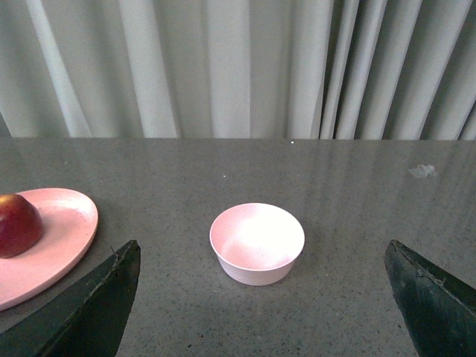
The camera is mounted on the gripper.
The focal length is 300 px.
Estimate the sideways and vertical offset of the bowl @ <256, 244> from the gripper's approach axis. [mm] Move 18 mm right and 220 mm down.
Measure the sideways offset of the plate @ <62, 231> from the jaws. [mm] 270 mm left, approximately.
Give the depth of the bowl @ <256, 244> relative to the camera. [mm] About 424 mm from the camera.
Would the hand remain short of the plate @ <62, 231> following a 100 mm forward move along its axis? Yep
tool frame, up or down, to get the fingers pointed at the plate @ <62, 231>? The gripper should go down.
